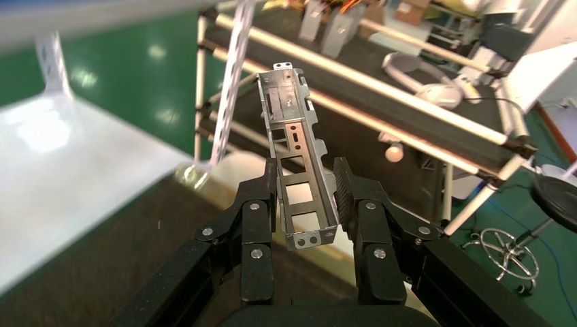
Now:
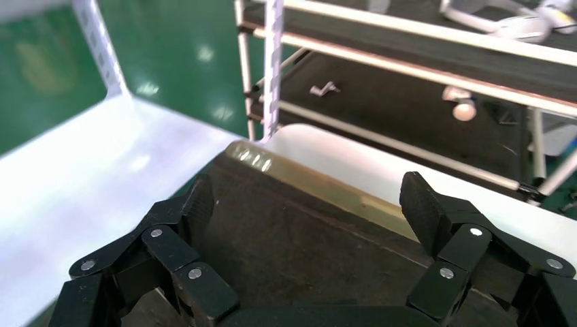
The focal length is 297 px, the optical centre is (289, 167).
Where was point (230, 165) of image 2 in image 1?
[175, 188]
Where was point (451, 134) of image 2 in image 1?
[382, 173]
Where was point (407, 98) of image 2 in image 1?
[347, 134]
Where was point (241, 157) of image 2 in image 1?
[188, 181]
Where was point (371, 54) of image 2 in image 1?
[319, 93]
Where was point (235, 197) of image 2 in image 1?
[176, 221]
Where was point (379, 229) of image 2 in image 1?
[307, 262]
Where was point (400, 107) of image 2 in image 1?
[340, 142]
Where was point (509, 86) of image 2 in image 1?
[429, 141]
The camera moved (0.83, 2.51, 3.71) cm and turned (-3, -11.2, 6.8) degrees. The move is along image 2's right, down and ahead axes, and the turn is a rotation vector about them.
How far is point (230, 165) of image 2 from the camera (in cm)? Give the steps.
Same point in image 1: (175, 188)
Lens distortion: small
With the camera's turn undone = (175, 188) rotated by (3, 11.2, -6.8) degrees = (240, 181)
Parallax in y = 181 - 165 = 16 px
Pixels from centre = 181 - 167 = 14 px
Depth = (focal length * move down - pixels from centre * move ahead) / parallax = (297 * 2.51 - 14 * 3.71) / 16 = (745.47 - 51.94) / 16 = 693.53 / 16 = 43.3 cm
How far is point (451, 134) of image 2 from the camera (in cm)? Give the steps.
Same point in image 1: (382, 173)
Lens distortion: small
With the camera's turn undone = (382, 173) rotated by (3, 11.2, -6.8) degrees = (450, 142)
Parallax in y = 142 - 134 = 8 px, too small to triangulate
Depth ≈ 115.2 cm
